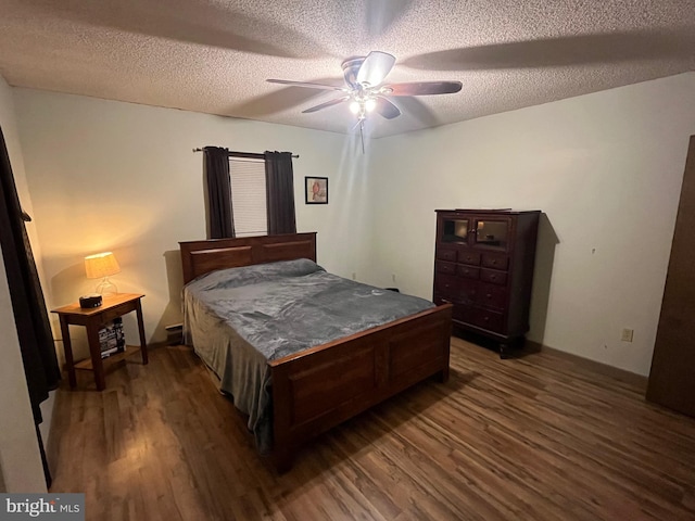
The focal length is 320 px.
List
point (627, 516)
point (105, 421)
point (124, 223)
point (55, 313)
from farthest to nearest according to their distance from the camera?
point (124, 223) → point (55, 313) → point (105, 421) → point (627, 516)

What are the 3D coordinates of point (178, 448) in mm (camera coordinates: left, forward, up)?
(1075, 2025, -1200)

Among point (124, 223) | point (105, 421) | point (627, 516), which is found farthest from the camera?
point (124, 223)

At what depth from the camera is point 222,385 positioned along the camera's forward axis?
7.72ft

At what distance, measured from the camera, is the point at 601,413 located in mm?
2377

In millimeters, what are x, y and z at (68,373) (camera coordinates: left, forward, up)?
(2333, 2664, -950)

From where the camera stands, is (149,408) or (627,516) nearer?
(627,516)

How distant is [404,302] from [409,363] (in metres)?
0.53

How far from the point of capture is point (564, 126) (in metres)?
2.98

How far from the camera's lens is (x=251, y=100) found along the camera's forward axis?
3.03 m

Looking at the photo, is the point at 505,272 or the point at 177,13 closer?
the point at 177,13

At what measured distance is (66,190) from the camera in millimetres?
2877

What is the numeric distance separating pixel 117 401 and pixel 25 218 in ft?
4.86

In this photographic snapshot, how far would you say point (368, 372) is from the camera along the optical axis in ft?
7.35

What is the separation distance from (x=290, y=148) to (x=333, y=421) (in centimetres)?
335

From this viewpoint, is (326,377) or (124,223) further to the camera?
(124,223)

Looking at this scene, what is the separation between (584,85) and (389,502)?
11.0 feet

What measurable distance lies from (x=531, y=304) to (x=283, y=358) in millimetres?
2800

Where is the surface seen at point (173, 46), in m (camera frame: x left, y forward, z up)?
(1.07, 1.95, 1.31)

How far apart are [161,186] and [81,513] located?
9.20ft

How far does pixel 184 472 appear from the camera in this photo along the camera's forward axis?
1.85 metres

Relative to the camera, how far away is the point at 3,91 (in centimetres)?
238

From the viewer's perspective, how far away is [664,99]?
2.44 metres
